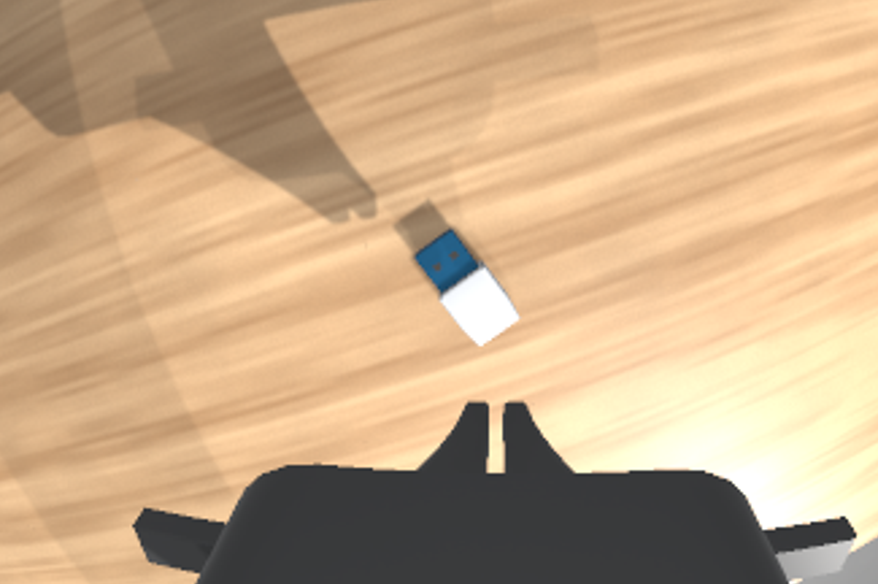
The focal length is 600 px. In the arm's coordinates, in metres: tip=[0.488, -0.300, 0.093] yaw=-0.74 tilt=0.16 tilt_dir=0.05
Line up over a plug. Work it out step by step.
Plug: pixel (466, 287)
Spot straight below the gripper: (481, 351)
Offset right in the image ≈ -0.005 m
Offset up in the image ≈ 0.021 m
Image right, in the arm's axes = (cos(yaw), sin(yaw)) = (cos(-0.74), sin(-0.74)) = (0.738, -0.674)
Image up, in the arm's axes = (-sin(yaw), cos(yaw)) = (0.674, 0.738)
Move = offset right × image right + offset up × image up = -0.005 × (0.738, -0.674) + 0.021 × (0.674, 0.738) = (0.010, 0.019) m
Target = tip + move = (0.488, -0.300) + (0.010, 0.019) = (0.498, -0.281) m
Length of the move = √(0.010² + 0.019²) = 0.021 m
Lined up before the move (within 0.02 m)? 0.021 ≥ 0.02, so no
